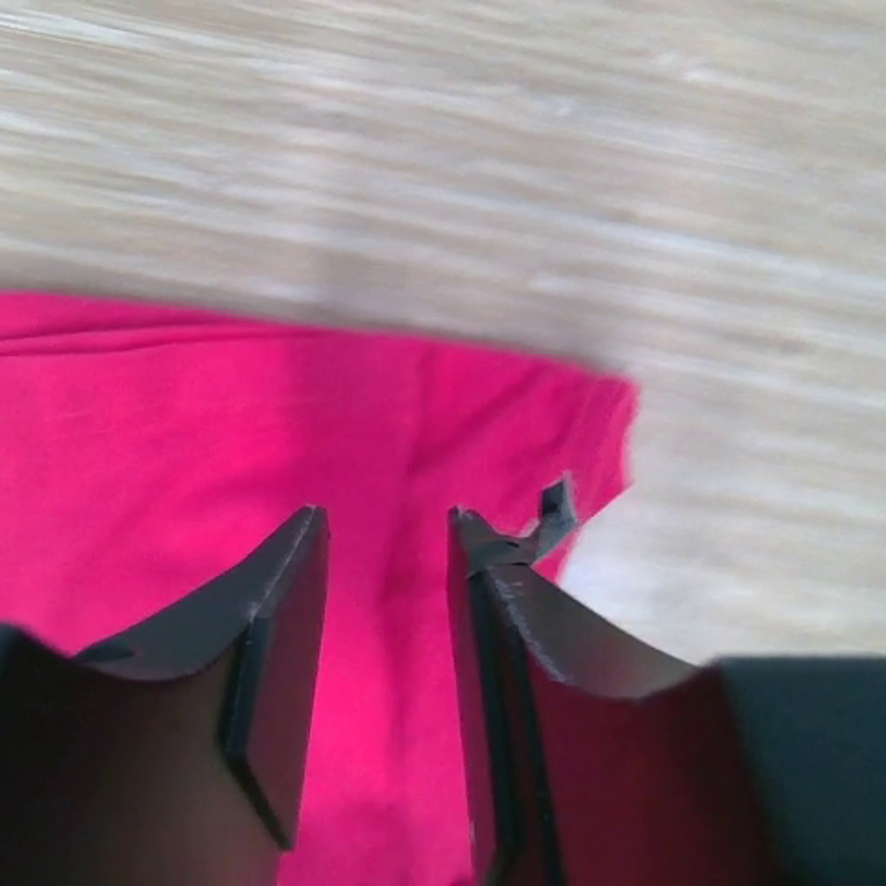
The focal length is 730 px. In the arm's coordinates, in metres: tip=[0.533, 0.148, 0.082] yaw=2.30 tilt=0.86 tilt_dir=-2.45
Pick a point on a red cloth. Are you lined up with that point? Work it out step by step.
Red cloth: at (45, 462)
Going straight down, the gripper lands at: (377, 501)
Gap right in the image ≈ -0.093 m
Gap up in the image ≈ 0.010 m
Image right, in the arm's axes = (cos(yaw), sin(yaw)) = (cos(2.30), sin(2.30)) = (-0.666, 0.746)
Image up, in the arm's axes = (-sin(yaw), cos(yaw)) = (-0.746, -0.666)
Move = gap right × image right + gap up × image up = -0.093 × (-0.666, 0.746) + 0.010 × (-0.746, -0.666) = (0.054, -0.076) m
Target = tip + move = (0.533, 0.148) + (0.054, -0.076) = (0.587, 0.072) m
Length of the move = √(0.054² + (-0.076)²) = 0.093 m
Lined up (within 0.02 m)? 0.093 ≥ 0.02, so no
